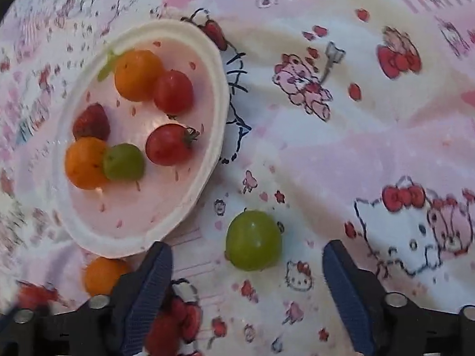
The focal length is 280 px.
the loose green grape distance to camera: 142 mm
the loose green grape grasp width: 30 mm
